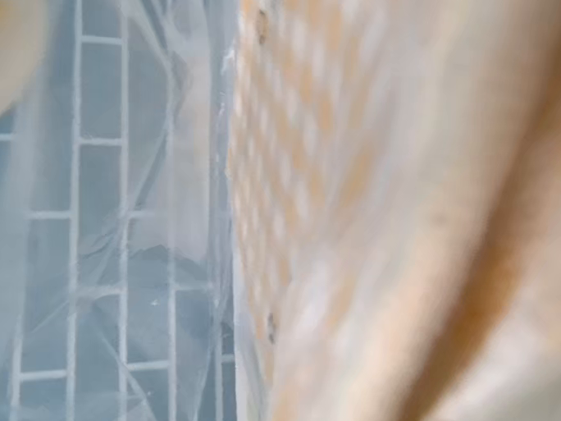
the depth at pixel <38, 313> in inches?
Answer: 19.1 inches
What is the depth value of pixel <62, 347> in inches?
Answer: 19.2 inches
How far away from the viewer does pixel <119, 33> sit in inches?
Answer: 21.2 inches
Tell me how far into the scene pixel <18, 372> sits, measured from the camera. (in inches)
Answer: 18.7 inches
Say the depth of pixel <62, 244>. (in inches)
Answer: 19.6 inches
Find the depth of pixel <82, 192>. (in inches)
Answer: 20.0 inches
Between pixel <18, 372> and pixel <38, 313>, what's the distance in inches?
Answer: 1.8 inches
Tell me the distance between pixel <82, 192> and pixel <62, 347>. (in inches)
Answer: 4.9 inches
